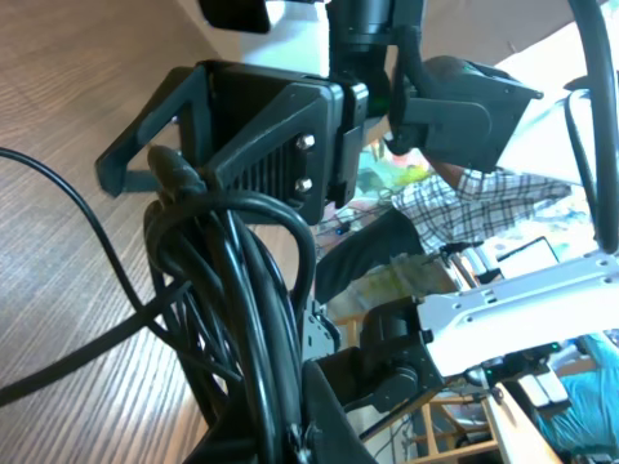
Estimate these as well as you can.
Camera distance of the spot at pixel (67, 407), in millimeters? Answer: Maybe 251mm.
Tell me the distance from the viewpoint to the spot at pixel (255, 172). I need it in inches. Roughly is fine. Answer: Roughly 7in from the viewpoint.
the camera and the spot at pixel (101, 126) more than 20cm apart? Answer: Yes
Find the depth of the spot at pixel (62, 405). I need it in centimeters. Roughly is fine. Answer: Approximately 25cm.
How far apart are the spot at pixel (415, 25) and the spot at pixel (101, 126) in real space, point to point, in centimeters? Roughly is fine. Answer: That's roughly 30cm.
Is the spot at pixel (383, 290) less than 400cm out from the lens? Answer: Yes
